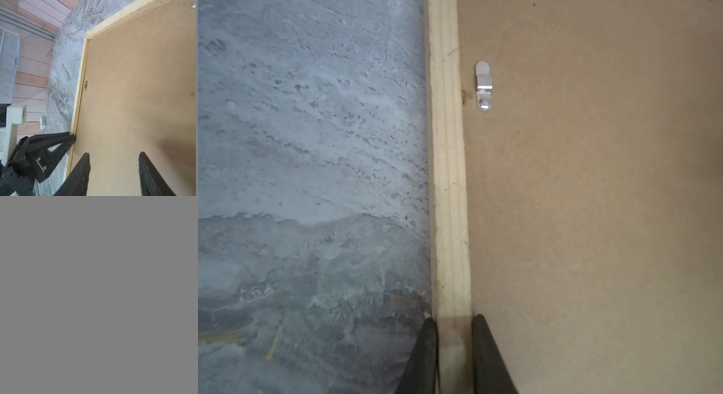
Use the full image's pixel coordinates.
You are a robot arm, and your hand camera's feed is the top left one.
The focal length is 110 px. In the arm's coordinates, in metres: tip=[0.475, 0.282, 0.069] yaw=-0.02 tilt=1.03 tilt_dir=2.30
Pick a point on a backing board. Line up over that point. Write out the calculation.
Backing board: pixel (168, 85)
Going straight down, the gripper lands at: (139, 150)
Gap right in the image ≈ 0.038 m
Gap up in the image ≈ 0.061 m
Image right, in the arm's axes = (cos(yaw), sin(yaw)) = (cos(-0.02), sin(-0.02)) = (1.000, -0.020)
Image up, in the arm's axes = (-sin(yaw), cos(yaw)) = (0.020, 1.000)
Move = gap right · image right + gap up · image up = 0.038 · (1.000, -0.020) + 0.061 · (0.020, 1.000) = (0.039, 0.060) m
New position = tip + move = (0.475, 0.282) + (0.039, 0.060) = (0.514, 0.342) m
Distance to move = √(0.039² + 0.060²) = 0.072 m
Lined up to begin with (within 0.02 m)? 0.072 ≥ 0.02, so no
